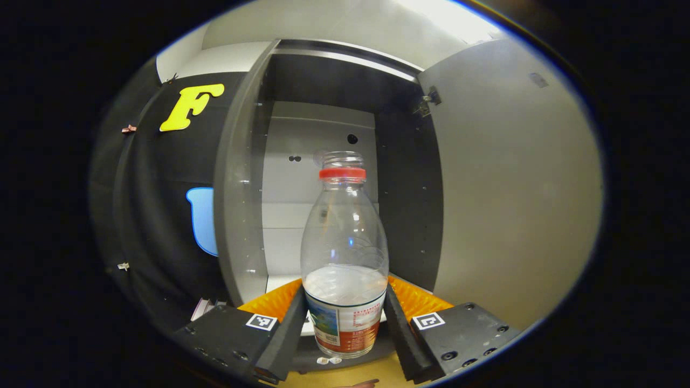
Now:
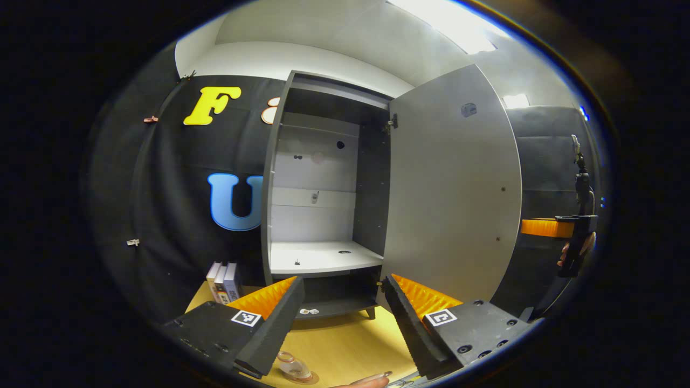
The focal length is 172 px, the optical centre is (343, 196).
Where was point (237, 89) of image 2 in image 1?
[220, 86]
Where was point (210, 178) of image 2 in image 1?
[189, 193]
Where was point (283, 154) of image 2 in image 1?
[274, 156]
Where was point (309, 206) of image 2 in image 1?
[317, 227]
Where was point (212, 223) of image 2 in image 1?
[196, 248]
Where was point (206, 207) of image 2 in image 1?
[189, 229]
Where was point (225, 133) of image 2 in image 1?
[204, 138]
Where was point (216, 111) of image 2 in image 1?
[195, 112]
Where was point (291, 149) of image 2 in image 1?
[286, 148]
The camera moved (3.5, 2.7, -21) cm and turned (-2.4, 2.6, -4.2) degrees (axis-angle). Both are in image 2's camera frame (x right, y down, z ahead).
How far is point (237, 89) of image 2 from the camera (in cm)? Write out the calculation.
Same point in image 1: (220, 86)
Lens distortion: too large to triangulate
Estimated depth ≈ 66.5 cm
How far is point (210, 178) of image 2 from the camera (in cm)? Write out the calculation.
Same point in image 1: (189, 193)
Lens distortion: too large to triangulate
Estimated depth ≈ 63.3 cm
